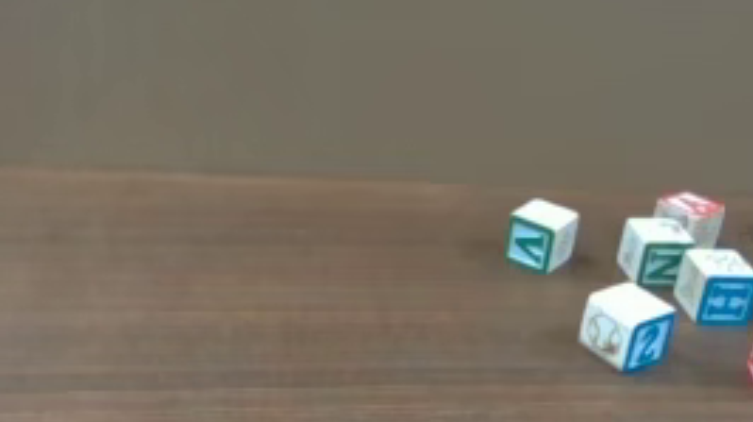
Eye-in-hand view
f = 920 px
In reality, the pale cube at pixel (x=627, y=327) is 0.043 m wide.
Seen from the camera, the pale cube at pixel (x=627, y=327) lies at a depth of 0.434 m.
